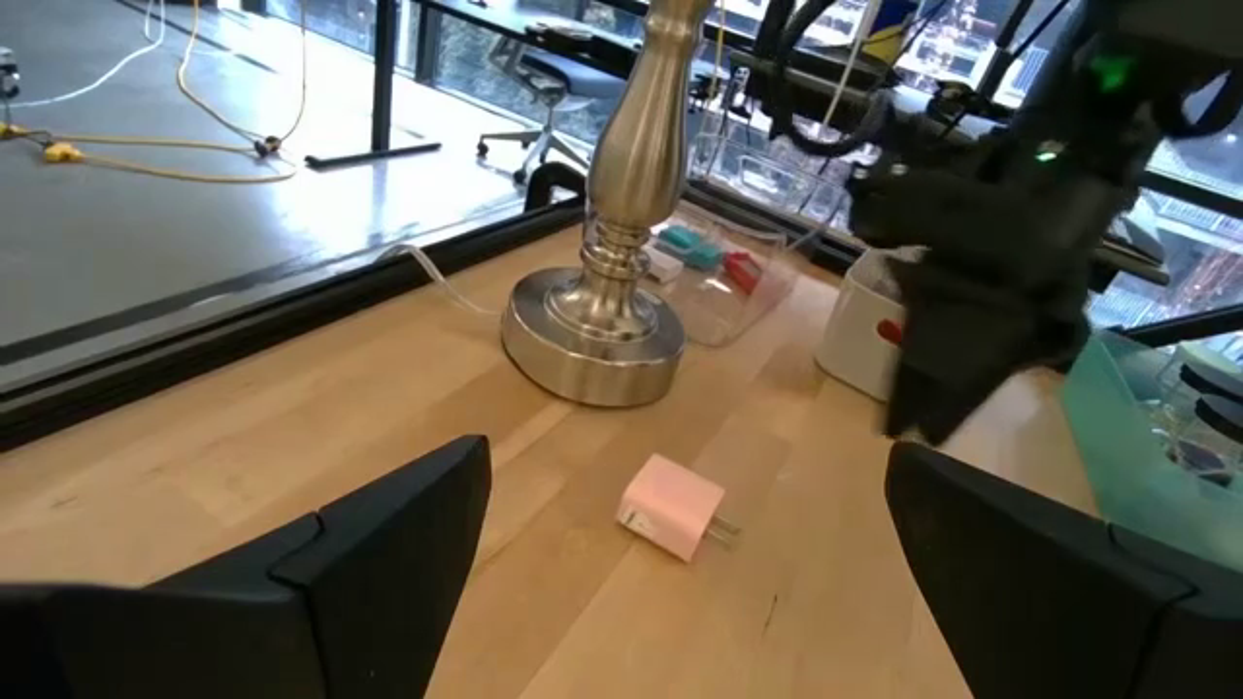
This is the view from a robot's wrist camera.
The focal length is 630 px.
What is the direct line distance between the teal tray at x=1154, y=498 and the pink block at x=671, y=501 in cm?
34.5
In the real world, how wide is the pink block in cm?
4.5
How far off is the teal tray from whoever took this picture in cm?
41.7
